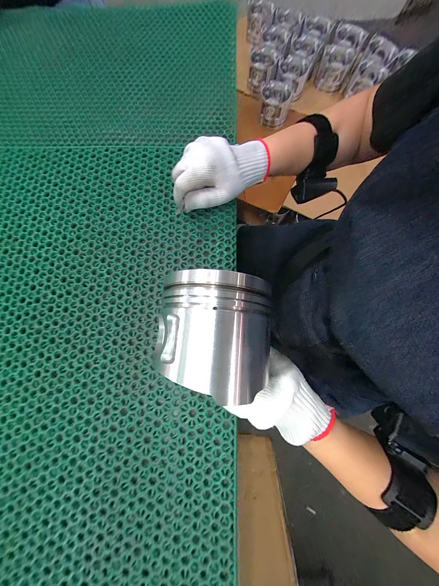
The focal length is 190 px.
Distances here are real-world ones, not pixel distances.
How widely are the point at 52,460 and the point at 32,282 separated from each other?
0.224m

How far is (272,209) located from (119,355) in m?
0.641

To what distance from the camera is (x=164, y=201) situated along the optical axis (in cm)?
29.6

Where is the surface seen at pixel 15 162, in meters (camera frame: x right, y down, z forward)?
(-0.326, -0.209, 0.310)

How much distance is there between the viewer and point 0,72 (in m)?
0.346

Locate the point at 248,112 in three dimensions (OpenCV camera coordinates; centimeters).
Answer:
(12.4, -77.1, 83.1)

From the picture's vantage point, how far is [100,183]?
11.88 inches

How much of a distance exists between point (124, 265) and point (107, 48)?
432 millimetres

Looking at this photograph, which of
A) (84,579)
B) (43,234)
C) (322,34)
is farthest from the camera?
(322,34)

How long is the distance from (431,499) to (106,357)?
0.355 meters

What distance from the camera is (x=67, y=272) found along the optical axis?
27.3 centimetres

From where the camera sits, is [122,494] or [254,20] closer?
[122,494]

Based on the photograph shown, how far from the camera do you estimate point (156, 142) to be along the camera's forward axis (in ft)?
1.053

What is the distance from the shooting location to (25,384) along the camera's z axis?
24.3cm

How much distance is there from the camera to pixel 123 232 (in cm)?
28.6

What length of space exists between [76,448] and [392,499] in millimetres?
327

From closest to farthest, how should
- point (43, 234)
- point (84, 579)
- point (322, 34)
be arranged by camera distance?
point (84, 579), point (43, 234), point (322, 34)

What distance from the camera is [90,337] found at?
0.838ft

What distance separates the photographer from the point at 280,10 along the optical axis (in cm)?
74.5

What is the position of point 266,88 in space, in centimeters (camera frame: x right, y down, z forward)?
(16.8, -72.6, 68.9)

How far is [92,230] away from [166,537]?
0.388m

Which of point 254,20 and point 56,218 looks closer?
point 56,218

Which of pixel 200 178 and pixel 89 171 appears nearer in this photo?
pixel 200 178
